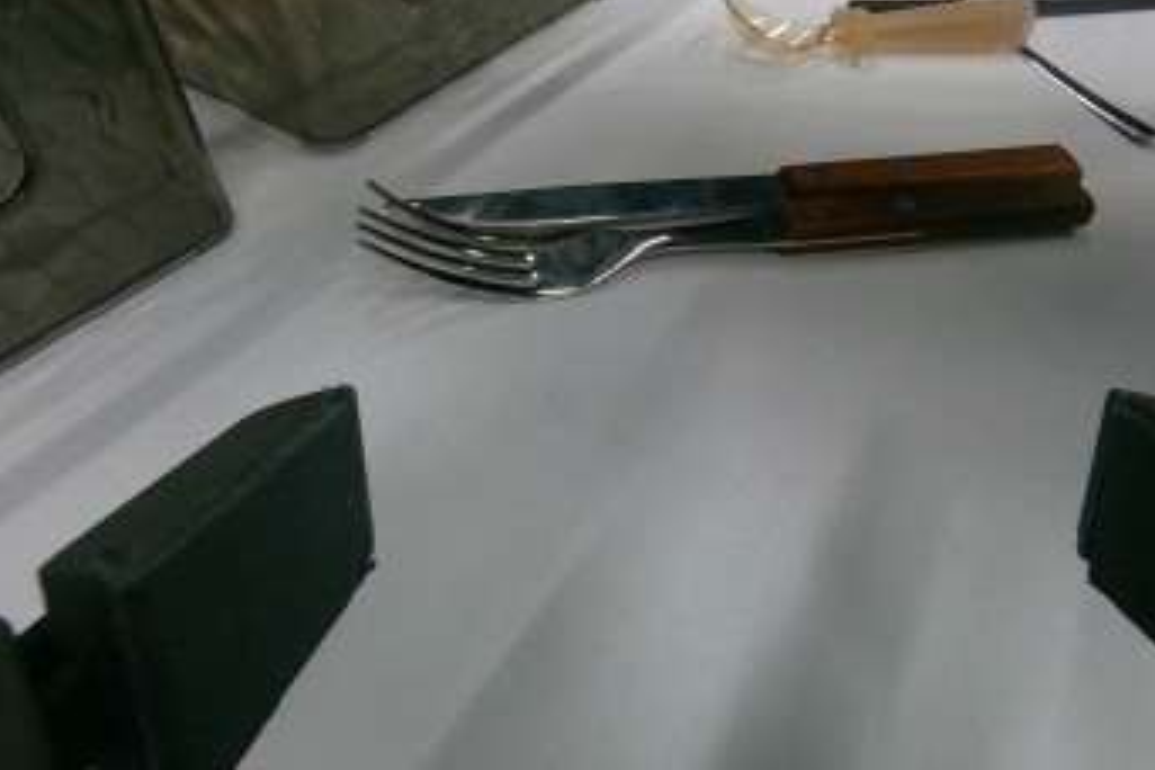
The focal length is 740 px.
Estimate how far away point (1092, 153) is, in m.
0.250
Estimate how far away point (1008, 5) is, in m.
0.282
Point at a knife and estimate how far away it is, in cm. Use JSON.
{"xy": [997, 190], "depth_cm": 21.1}
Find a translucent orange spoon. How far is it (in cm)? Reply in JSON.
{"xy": [974, 25], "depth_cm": 27.8}
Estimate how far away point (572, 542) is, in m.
0.141
